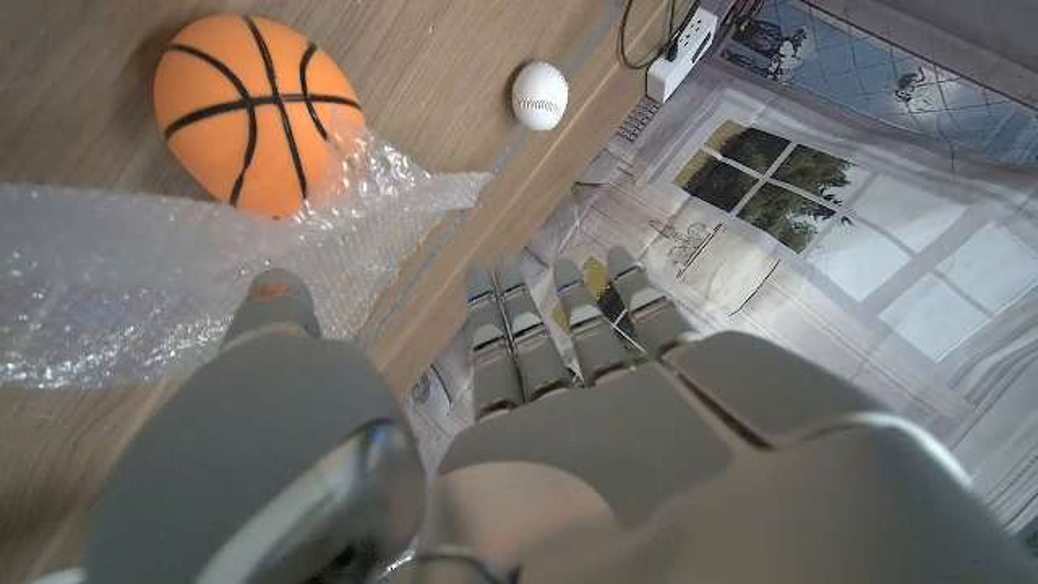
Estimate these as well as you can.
* **the white baseball grip opening:** 7.4 centimeters
* **the white power strip distance from lens:** 68.1 centimeters
